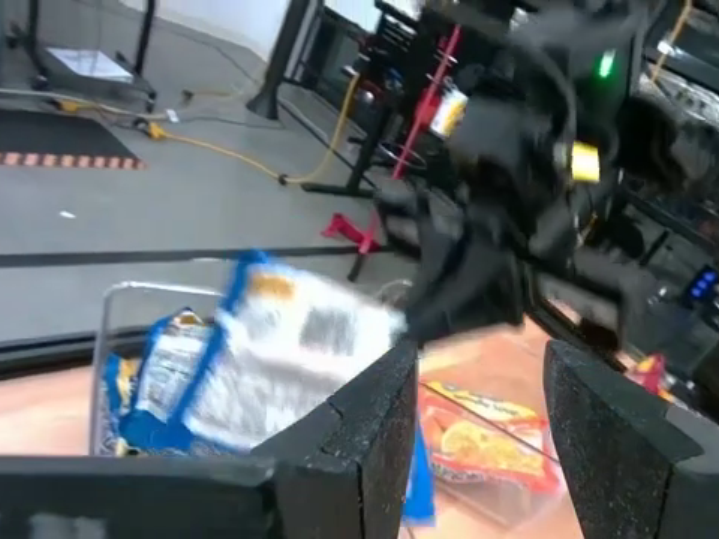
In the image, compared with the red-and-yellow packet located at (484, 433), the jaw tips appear higher.
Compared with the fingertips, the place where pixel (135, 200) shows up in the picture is higher.
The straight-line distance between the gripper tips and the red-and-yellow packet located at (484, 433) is 330mm.
